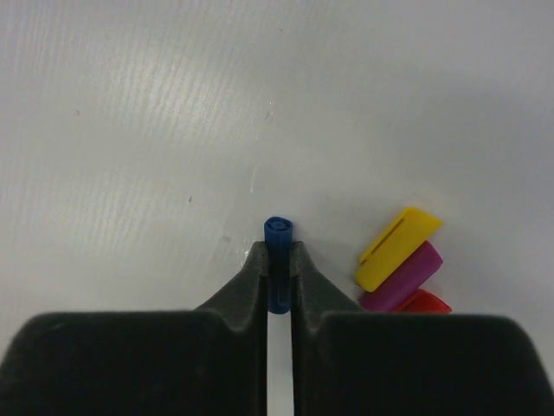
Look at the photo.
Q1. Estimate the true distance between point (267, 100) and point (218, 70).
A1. About 23 mm, straight-line.

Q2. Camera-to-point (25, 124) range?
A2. About 147 mm.

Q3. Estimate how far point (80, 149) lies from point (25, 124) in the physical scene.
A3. Around 26 mm.

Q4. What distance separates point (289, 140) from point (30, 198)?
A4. approx 123 mm

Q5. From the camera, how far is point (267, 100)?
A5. About 136 mm.

